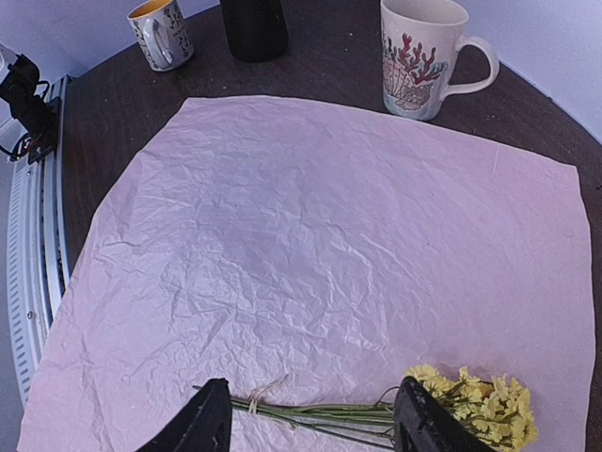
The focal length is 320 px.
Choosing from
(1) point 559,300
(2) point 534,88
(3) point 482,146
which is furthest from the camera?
(2) point 534,88

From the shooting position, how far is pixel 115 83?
1.638 feet

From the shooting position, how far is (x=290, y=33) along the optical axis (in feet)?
1.629

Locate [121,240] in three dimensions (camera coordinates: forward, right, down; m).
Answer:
(0.305, -0.199, 0.018)

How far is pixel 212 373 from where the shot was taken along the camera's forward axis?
0.242 m

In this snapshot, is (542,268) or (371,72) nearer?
(542,268)

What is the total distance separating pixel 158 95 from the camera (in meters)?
0.447

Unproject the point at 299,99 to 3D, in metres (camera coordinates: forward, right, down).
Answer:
(0.397, -0.008, -0.162)

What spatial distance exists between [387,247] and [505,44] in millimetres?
444

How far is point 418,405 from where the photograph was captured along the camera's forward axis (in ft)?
0.233

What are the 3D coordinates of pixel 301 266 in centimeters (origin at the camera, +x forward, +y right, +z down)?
(28.3, -0.4, 3.8)

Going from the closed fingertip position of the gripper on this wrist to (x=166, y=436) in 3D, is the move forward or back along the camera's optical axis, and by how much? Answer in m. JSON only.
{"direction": "back", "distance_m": 0.034}

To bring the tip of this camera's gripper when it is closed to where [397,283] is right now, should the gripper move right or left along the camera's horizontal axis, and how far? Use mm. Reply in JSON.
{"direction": "right", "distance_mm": 78}

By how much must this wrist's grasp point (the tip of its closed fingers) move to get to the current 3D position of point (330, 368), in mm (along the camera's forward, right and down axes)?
(145, 18, 61)

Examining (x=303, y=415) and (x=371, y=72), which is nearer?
(x=303, y=415)

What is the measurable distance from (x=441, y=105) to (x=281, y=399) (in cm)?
38.0

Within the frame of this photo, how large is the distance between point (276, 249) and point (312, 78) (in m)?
0.263

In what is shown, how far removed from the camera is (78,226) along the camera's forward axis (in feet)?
1.104

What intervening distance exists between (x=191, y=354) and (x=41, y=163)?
451mm

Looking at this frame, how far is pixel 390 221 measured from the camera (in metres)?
0.296

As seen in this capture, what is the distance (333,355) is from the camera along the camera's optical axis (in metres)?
0.242

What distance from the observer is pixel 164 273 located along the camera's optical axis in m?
0.287

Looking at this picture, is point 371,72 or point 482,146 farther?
point 371,72

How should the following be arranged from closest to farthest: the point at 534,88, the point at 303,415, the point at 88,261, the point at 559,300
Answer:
the point at 303,415 → the point at 559,300 → the point at 88,261 → the point at 534,88

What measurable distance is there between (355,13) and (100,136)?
509mm

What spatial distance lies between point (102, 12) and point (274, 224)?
2.273ft

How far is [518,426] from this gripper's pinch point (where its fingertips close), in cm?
17.6
